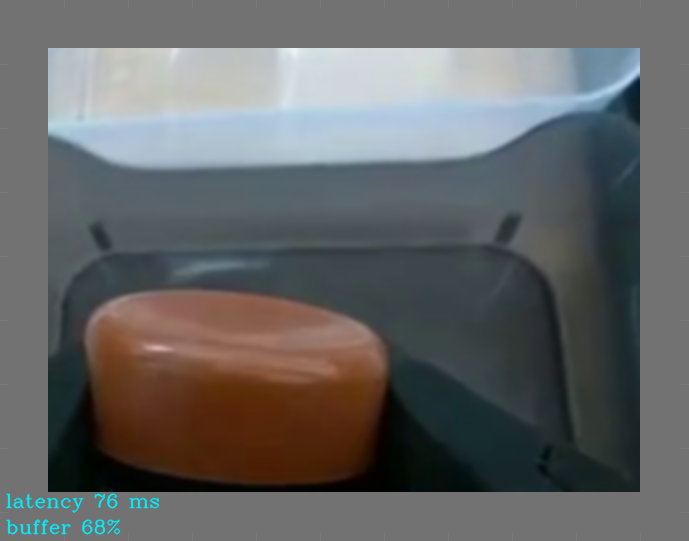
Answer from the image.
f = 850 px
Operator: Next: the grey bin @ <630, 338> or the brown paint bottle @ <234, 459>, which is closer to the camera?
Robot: the brown paint bottle
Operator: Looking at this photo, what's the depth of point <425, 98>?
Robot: 34.6 cm
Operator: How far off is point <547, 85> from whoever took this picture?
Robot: 34.8 cm
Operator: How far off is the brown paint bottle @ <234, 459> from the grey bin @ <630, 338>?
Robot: 22.3 cm
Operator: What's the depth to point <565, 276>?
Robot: 31.1 cm
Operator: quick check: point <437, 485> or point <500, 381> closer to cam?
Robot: point <437, 485>
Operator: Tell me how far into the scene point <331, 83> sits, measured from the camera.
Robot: 34.6 cm
